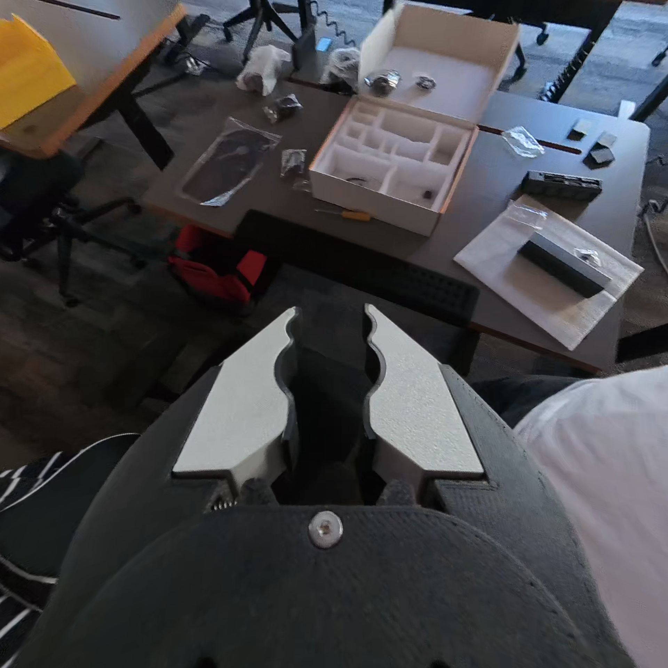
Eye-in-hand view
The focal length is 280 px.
**Question:** which of the foam tray at (x=390, y=162) and pixel (x=643, y=33) does the camera see from farther away
Options: pixel (x=643, y=33) | the foam tray at (x=390, y=162)
**Answer:** pixel (x=643, y=33)

**Question:** Which sits further from the lens, the white sleeve at (x=611, y=506) or pixel (x=106, y=219)?
Options: the white sleeve at (x=611, y=506) | pixel (x=106, y=219)
**Answer:** pixel (x=106, y=219)

**Question:** Pick the farther one: pixel (x=487, y=426) or pixel (x=309, y=408).
Options: pixel (x=309, y=408) | pixel (x=487, y=426)
**Answer:** pixel (x=309, y=408)

**Question:** From the camera, how far is the yellow box at (x=28, y=68)?
Options: 777 mm | 1523 mm
**Answer:** 777 mm

**Question:** What's the length of the vector from the foam tray at (x=390, y=162) to the white sleeve at (x=611, y=506)?
Options: 1603 mm | 730 mm
**Answer:** 730 mm

**Question:** From the camera, how far is pixel (x=511, y=133)?
Options: 3505 mm | 777 mm | 1651 mm
**Answer:** 777 mm

**Question:** Along the viewing direction, how far away is pixel (x=667, y=176)?
Options: 1543 mm | 759 mm
**Answer:** 1543 mm

